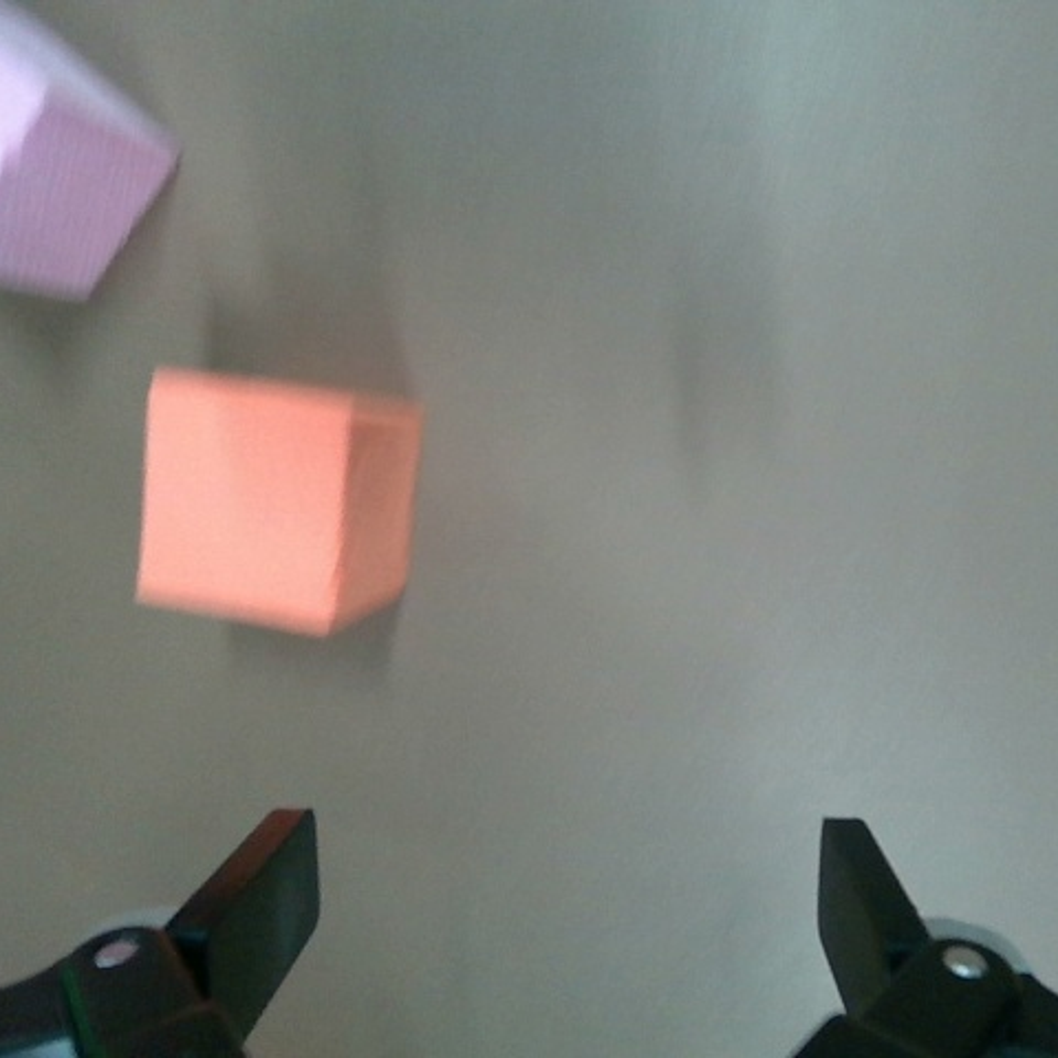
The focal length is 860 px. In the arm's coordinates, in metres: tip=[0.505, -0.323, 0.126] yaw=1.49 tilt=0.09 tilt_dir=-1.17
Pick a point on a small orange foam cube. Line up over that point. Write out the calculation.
Small orange foam cube: pixel (281, 483)
Going straight down, the gripper lands at: (626, 667)
Error right in the image ≈ -0.090 m
Error up in the image ≈ 0.069 m
Image right, in the arm's axes = (cos(yaw), sin(yaw)) = (cos(1.49), sin(1.49)) = (0.081, 0.997)
Image up, in the arm's axes = (-sin(yaw), cos(yaw)) = (-0.997, 0.081)
Move = error right × image right + error up × image up = -0.090 × (0.081, 0.997) + 0.069 × (-0.997, 0.081) = (-0.076, -0.084) m
New position = tip + move = (0.505, -0.323) + (-0.076, -0.084) = (0.429, -0.407) m
Distance to move = √((-0.076)² + (-0.084)²) = 0.113 m
Lined up before the move (within 0.02 m)? 0.113 ≥ 0.02, so no
